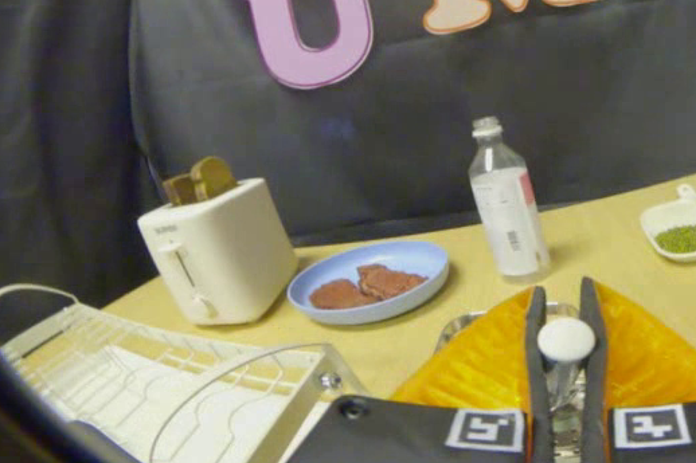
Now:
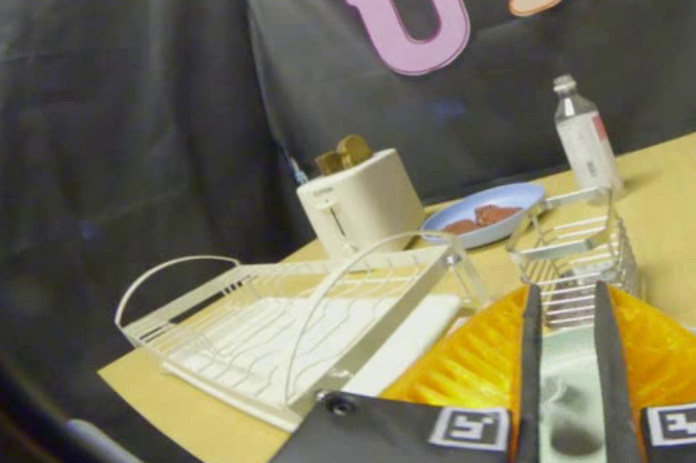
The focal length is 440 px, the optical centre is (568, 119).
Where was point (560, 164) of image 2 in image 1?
[468, 216]
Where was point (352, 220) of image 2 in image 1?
[202, 268]
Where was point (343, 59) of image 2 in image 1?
[223, 58]
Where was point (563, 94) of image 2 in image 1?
[484, 142]
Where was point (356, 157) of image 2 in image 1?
[214, 186]
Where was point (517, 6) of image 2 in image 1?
[434, 21]
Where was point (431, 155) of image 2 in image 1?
[307, 186]
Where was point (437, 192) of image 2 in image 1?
[313, 229]
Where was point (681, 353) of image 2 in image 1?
on the gripper
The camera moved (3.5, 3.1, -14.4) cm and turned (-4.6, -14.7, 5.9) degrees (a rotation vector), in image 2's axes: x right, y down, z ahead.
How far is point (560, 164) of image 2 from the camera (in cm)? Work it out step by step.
In image 1: (468, 216)
Lens distortion: too large to triangulate
Depth by eye ≈ 97.7 cm
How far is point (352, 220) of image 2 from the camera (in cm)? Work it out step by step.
In image 1: (202, 268)
Lens distortion: too large to triangulate
Depth by eye ≈ 56.1 cm
